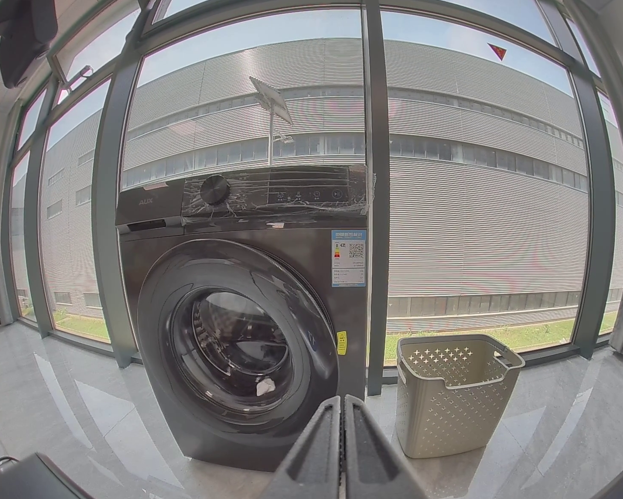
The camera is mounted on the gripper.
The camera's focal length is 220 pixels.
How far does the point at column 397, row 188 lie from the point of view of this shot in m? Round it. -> About 0.88 m.
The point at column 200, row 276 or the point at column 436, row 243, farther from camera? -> The point at column 436, row 243.
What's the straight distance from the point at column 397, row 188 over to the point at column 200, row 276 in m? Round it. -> About 0.79 m.
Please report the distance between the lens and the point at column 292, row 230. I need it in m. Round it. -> About 0.42 m.
